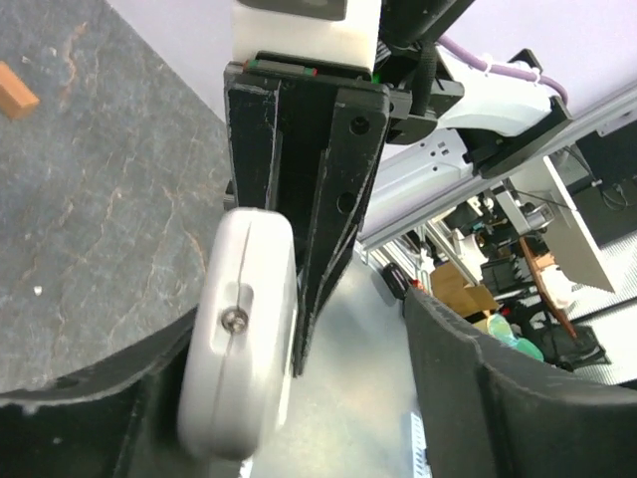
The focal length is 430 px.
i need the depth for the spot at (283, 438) 53.2 cm
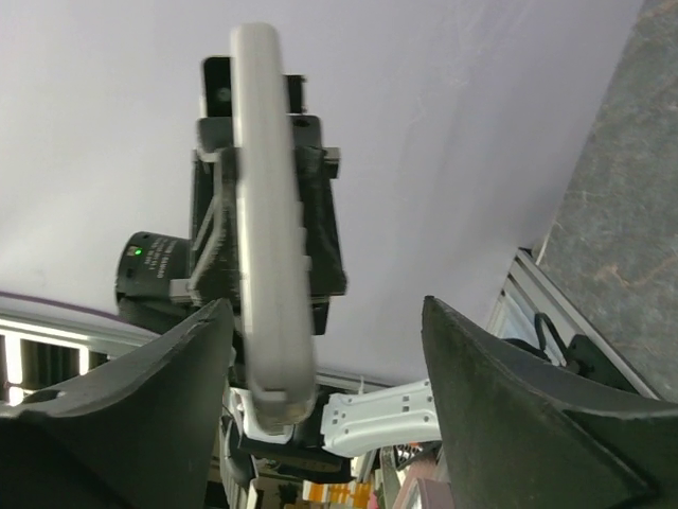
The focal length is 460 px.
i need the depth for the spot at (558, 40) 58.3 cm
